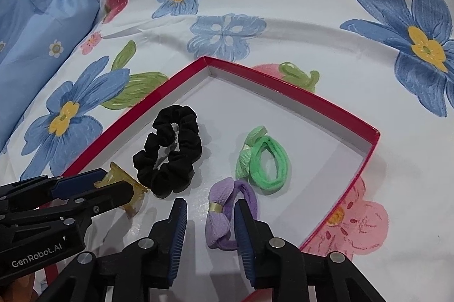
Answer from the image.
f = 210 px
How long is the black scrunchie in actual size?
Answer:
Approximately 7.9 centimeters.
